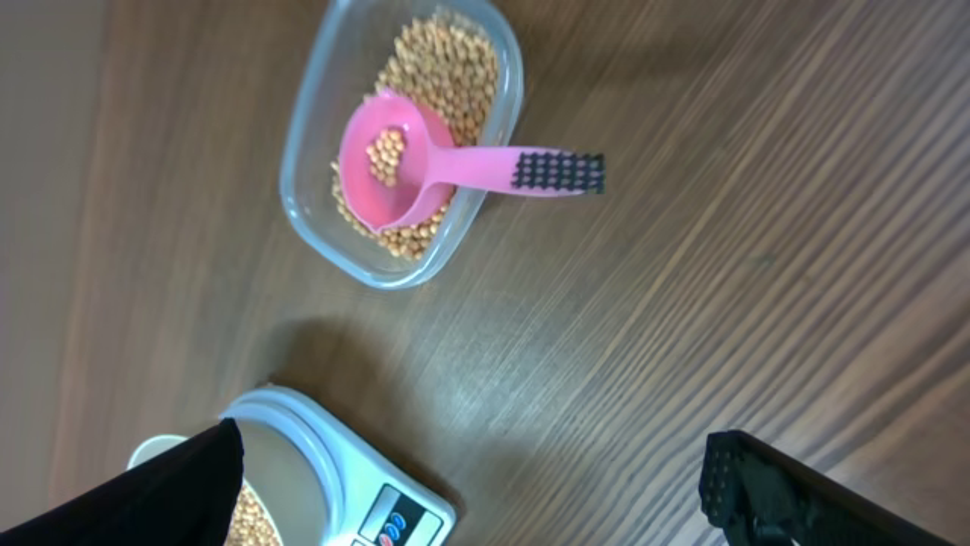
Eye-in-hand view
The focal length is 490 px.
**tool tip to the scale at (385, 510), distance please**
roughly 0.340 metres

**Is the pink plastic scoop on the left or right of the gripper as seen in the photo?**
right

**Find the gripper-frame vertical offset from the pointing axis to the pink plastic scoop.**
up 0.021 metres

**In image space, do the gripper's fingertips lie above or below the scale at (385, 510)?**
above

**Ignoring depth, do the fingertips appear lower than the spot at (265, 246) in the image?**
yes

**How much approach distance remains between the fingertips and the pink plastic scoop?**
roughly 0.152 metres

